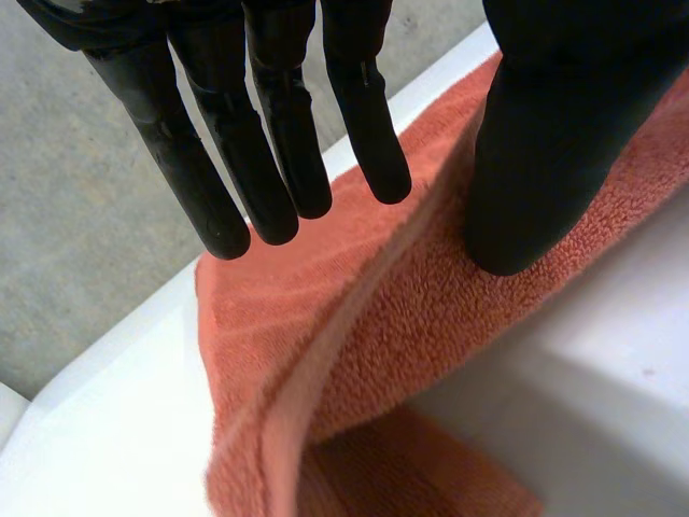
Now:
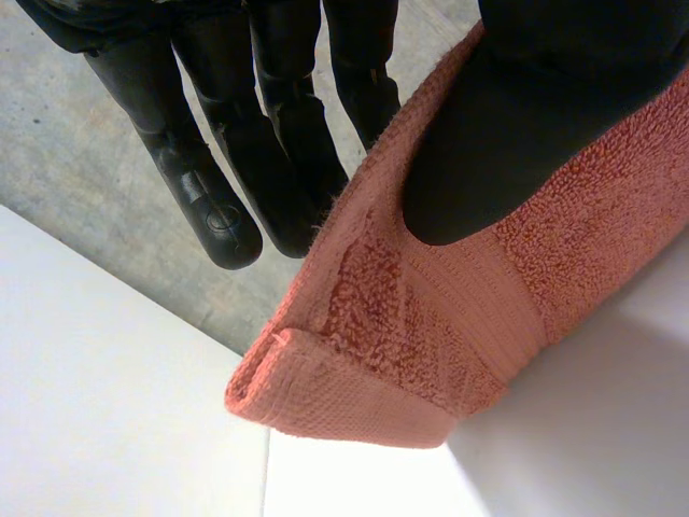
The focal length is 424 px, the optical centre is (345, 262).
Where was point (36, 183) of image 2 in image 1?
out of view
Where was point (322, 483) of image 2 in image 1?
out of view
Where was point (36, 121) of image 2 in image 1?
out of view
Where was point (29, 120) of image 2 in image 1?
out of view
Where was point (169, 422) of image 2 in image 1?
out of view
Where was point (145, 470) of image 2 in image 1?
out of view
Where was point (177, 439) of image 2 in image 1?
out of view
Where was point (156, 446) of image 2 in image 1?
out of view
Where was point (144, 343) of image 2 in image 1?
out of view
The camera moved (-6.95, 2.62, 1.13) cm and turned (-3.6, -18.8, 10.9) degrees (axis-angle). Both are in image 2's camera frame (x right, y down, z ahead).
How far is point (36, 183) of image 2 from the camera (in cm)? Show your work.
Match in image 1: out of view, so can't triangulate
Depth ≈ 58.0 cm
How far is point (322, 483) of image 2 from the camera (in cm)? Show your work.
Match in image 1: out of view, so can't triangulate
Depth ≈ 34.2 cm
